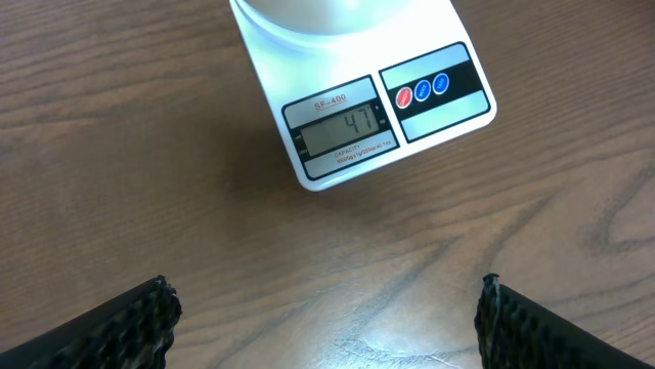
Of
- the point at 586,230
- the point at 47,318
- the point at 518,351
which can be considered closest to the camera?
the point at 518,351

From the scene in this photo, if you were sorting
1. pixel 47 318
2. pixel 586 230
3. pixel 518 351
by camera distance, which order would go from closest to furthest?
pixel 518 351 → pixel 47 318 → pixel 586 230

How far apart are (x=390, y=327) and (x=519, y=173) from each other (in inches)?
5.71

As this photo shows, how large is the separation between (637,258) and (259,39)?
310 millimetres

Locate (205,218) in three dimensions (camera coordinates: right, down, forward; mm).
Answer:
(-84, 23, 227)

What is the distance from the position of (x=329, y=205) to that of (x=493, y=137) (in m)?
0.13

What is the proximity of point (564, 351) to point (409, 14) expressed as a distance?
23.4 centimetres

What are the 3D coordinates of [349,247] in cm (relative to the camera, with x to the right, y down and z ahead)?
(1.4, 4.3, 22.8)

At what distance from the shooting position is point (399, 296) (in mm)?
224

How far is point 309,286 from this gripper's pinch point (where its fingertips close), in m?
0.13

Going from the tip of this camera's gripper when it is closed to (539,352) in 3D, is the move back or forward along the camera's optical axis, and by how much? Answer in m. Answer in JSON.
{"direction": "back", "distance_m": 0.021}

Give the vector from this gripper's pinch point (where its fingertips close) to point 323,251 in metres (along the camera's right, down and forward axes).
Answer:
(-0.002, 0.011, 0.132)

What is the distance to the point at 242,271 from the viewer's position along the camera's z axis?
0.728 ft

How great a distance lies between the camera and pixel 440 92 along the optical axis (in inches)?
9.30

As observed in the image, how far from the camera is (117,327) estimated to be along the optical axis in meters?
0.07

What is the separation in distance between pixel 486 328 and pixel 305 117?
0.547 feet

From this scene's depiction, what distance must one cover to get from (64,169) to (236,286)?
0.478 feet

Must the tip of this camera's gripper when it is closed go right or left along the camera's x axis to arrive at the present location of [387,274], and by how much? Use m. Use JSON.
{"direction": "right", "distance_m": 0.041}

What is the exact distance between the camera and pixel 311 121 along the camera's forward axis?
0.23 meters

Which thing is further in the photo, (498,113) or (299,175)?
(498,113)

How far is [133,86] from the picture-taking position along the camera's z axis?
0.24 meters

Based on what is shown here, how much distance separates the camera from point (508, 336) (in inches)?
3.39

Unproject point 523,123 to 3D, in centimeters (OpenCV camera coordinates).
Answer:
(14.8, -4.7, 25.1)

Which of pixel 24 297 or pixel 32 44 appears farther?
pixel 32 44

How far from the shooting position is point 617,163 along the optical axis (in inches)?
9.77

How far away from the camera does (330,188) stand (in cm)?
23.4

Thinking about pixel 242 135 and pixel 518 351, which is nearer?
pixel 518 351
